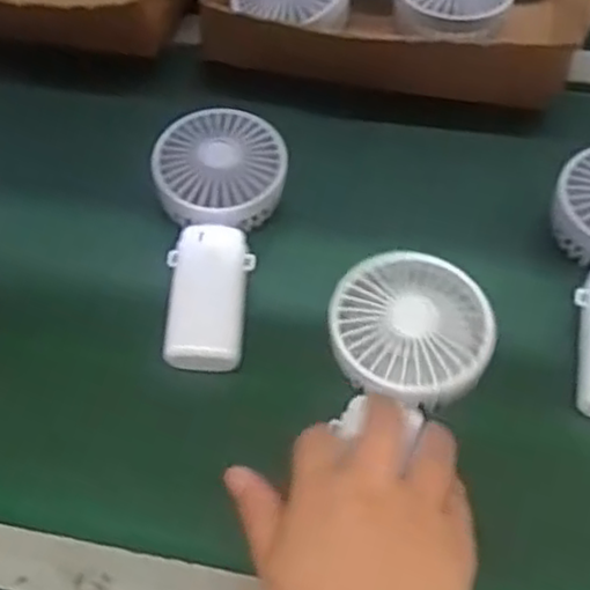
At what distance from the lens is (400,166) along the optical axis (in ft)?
2.178

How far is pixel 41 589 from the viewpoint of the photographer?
1.308 ft

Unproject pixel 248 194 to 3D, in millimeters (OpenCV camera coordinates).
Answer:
(-31, -65, 508)

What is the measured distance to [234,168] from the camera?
0.514m

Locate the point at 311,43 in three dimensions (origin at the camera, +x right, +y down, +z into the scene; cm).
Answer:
(1.2, -18.8, 58.7)

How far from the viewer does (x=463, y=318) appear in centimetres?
45.4

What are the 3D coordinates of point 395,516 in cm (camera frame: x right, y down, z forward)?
(4.2, 9.6, 36.3)

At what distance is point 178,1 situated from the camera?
602 millimetres

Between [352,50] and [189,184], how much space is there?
0.177 metres

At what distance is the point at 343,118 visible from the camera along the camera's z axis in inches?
26.55

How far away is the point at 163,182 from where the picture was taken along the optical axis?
0.511 m

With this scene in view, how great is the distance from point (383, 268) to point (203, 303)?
0.109 metres

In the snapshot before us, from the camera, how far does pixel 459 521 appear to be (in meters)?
0.376

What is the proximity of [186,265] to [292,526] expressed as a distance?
7.38 inches

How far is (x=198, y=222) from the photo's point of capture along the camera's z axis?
513mm

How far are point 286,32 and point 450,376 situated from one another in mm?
291
